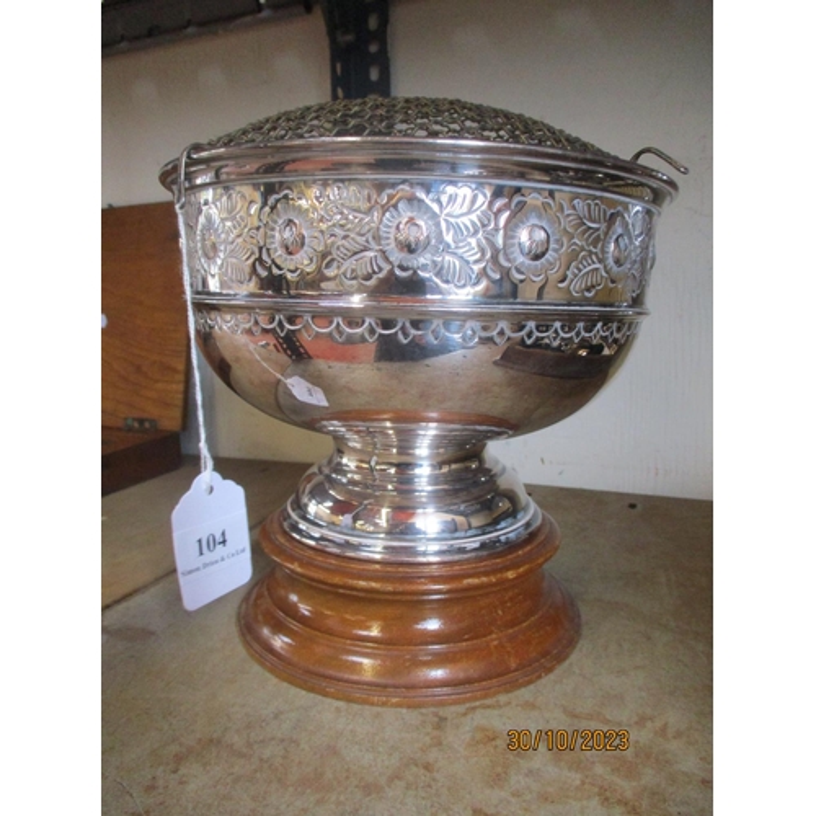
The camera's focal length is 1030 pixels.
Q: I want to know how far the white paper tag seen at (211, 541) is from the camera. (in millimeters)
A: 408 millimeters
Q: I want to know how far the silver plated rose bowl seen at (415, 304) is from the camera. (in millimeters)
A: 340 millimeters
Q: I want to know how far the wooden stand is from the camera. (in millimeters)
A: 388 millimeters
